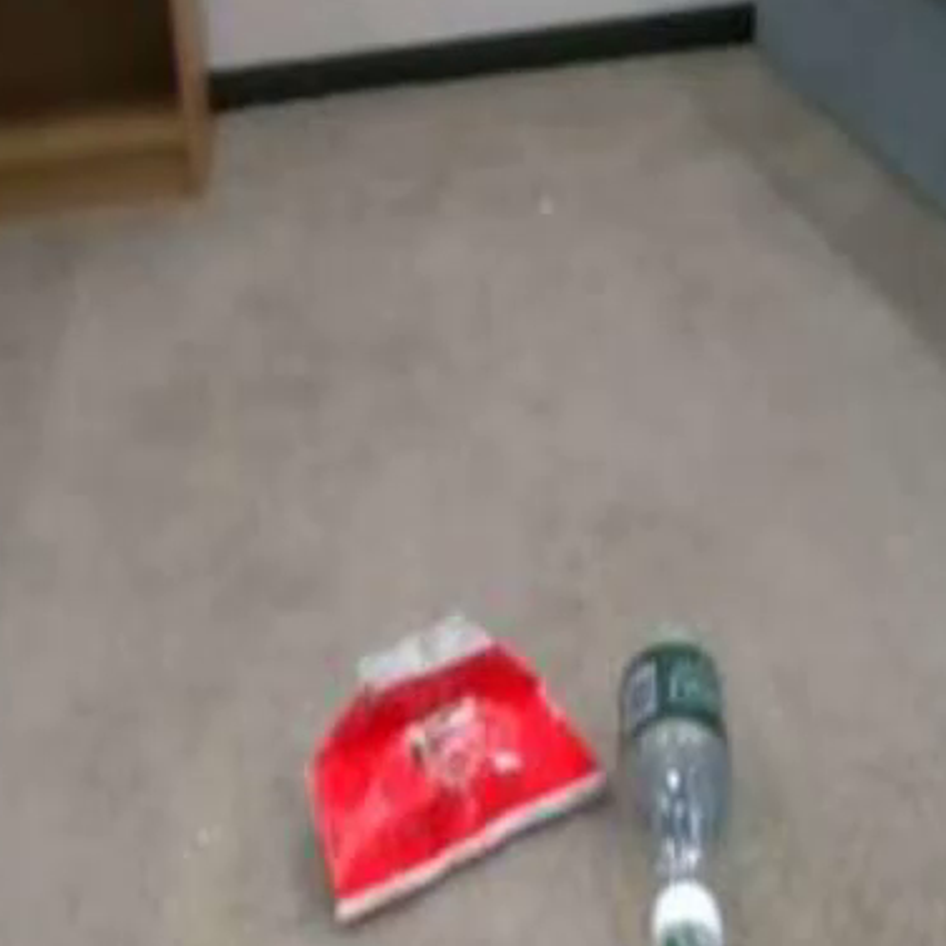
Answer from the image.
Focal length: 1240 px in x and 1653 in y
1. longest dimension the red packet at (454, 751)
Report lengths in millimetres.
approx. 144 millimetres
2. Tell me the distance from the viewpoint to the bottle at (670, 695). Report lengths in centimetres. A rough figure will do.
approx. 65 centimetres
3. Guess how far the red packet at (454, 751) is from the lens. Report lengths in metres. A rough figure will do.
approx. 0.67 metres
